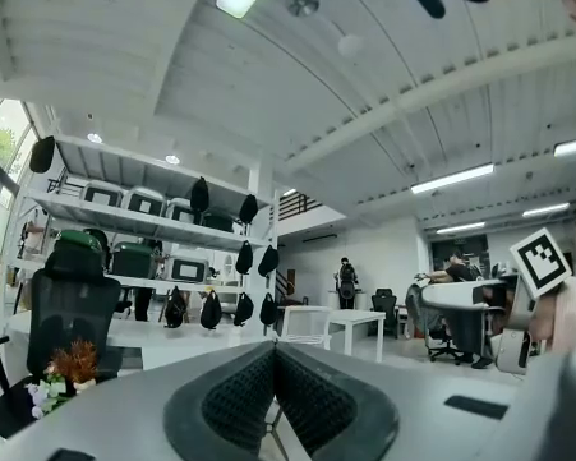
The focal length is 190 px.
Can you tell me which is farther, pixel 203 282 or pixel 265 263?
pixel 265 263

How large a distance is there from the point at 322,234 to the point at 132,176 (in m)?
4.670

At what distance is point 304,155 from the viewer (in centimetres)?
256.8

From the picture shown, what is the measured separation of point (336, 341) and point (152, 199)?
2.975m

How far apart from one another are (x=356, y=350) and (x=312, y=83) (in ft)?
12.054

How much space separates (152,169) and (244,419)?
164.0cm

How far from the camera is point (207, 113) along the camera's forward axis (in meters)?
1.948

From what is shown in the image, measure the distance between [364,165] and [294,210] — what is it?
2.709 metres

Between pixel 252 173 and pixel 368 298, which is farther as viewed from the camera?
pixel 368 298

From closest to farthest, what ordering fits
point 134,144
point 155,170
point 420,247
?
point 155,170
point 134,144
point 420,247

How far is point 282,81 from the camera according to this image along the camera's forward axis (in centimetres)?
164.9

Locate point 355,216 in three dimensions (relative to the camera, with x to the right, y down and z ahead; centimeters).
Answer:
(145.8, -31.5, 410.5)

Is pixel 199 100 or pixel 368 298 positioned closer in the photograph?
pixel 199 100

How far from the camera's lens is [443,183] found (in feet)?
7.537

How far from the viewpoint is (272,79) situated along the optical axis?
5.347 ft

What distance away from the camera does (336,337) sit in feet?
8.698

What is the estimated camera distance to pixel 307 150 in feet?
8.357

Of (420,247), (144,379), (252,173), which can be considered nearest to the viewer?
(144,379)

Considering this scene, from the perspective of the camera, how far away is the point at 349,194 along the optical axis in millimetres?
3736

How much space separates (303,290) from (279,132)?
412.7 cm

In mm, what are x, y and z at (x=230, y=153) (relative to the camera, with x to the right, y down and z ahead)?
(-700, -969, 2281)

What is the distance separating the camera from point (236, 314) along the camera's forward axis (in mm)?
1295

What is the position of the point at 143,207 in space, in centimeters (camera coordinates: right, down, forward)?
(-101.9, -18.6, 116.2)
